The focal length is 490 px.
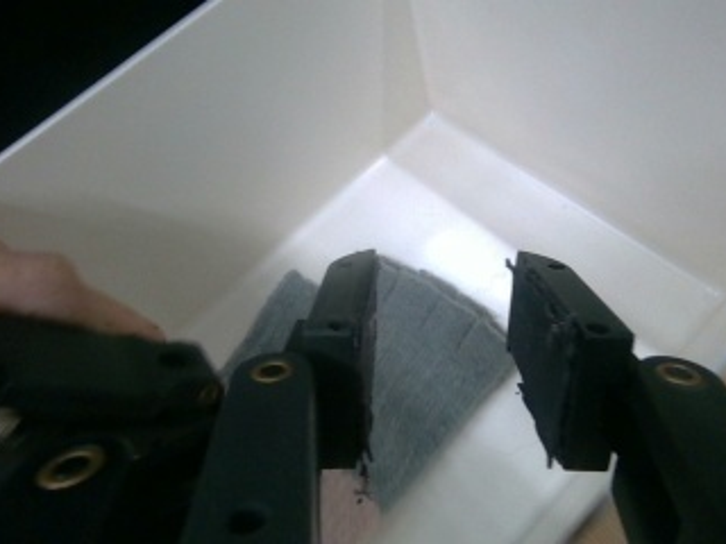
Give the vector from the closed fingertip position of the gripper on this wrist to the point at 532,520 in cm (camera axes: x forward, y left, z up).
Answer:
(9.5, -5.6, -10.1)

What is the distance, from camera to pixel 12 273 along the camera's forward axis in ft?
0.33

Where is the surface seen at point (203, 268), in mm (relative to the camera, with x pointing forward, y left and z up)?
(274, 86, 2)

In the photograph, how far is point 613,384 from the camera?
7.3 cm

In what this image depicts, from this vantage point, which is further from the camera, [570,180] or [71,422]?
[570,180]

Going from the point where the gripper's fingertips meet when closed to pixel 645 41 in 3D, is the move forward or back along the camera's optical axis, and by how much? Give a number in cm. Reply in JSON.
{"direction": "forward", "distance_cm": 5.7}

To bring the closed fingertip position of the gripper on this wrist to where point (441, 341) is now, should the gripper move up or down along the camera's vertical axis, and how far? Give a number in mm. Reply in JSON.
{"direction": "down", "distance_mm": 27}

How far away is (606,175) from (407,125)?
0.13m

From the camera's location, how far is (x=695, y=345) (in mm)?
219

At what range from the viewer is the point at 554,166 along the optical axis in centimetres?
26.1

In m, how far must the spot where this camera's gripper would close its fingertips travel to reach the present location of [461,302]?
0.14

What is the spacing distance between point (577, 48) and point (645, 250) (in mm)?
110

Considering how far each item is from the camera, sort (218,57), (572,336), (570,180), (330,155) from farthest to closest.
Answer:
1. (330,155)
2. (570,180)
3. (218,57)
4. (572,336)

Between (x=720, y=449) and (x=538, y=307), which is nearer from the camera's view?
(x=720, y=449)

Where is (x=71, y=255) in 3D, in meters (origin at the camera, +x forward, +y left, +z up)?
(0.221, 0.125, 0.007)

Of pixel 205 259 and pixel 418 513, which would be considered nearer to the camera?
pixel 418 513

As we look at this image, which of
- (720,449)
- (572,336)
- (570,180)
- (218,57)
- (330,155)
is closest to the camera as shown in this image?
(720,449)

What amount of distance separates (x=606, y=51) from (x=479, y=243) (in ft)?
0.38

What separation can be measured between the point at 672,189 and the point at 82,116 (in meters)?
0.24

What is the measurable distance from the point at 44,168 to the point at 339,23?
0.470 feet

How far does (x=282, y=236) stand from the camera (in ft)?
0.98

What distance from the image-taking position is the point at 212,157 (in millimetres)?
239

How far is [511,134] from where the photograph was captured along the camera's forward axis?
0.27 metres

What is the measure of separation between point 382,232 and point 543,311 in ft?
0.67

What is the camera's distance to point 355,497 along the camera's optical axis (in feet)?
0.74

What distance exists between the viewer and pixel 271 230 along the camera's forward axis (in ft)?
0.95

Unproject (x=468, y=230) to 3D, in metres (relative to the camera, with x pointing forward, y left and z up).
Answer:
(0.275, -0.060, 0.024)
